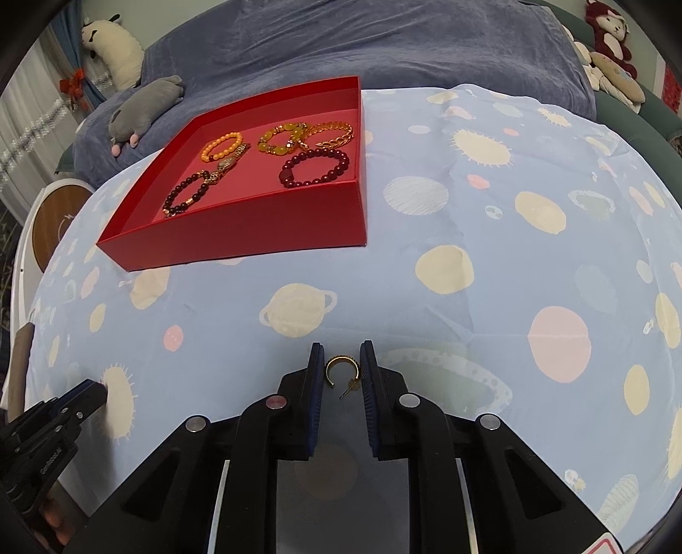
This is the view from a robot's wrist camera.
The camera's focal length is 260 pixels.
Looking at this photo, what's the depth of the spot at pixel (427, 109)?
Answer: Roughly 26.6 cm.
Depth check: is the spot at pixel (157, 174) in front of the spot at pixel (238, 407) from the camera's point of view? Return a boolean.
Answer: False
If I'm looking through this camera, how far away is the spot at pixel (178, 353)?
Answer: Depth: 14.6 cm.
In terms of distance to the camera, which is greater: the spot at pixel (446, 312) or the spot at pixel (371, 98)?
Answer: The spot at pixel (371, 98) is the more distant one.
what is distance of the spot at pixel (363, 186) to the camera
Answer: About 15.0 cm.
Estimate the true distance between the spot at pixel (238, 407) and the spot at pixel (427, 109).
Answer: Roughly 36.0 cm.
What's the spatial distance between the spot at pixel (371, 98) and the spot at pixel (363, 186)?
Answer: approx 26.1 cm
